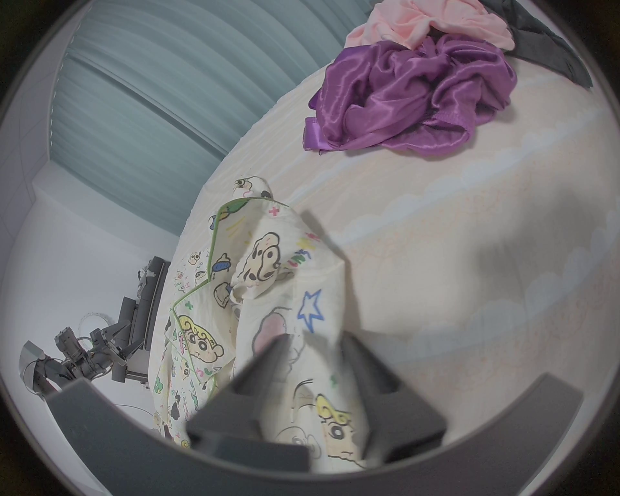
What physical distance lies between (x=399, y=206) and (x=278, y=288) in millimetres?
94

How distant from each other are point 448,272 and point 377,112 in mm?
113

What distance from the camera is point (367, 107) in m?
0.097

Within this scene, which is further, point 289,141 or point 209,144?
point 209,144

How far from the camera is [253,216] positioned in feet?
0.418

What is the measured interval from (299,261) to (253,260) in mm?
40

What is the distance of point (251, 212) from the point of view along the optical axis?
4.93 inches

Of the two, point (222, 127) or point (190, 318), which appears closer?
point (190, 318)

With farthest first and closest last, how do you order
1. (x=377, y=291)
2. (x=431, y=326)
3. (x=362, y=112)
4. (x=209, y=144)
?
(x=209, y=144), (x=362, y=112), (x=377, y=291), (x=431, y=326)

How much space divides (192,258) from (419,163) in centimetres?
42.2

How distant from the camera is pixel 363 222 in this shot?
0.107m

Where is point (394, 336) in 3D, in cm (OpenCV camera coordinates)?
(4.1, 4.2, 6.9)

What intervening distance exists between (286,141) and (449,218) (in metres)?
0.309

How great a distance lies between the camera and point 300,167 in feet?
0.640

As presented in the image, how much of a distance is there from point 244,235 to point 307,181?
0.088 meters

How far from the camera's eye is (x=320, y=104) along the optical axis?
130 mm

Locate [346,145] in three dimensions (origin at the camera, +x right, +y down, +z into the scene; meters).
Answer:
(0.032, -0.089, 0.130)

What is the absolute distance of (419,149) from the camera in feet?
0.296

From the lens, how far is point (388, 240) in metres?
0.091

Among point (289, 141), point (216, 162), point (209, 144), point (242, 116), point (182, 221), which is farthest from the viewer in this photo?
point (182, 221)

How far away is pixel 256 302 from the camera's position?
0.113m

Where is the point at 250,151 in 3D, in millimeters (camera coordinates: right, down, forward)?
(-192, -315, 480)
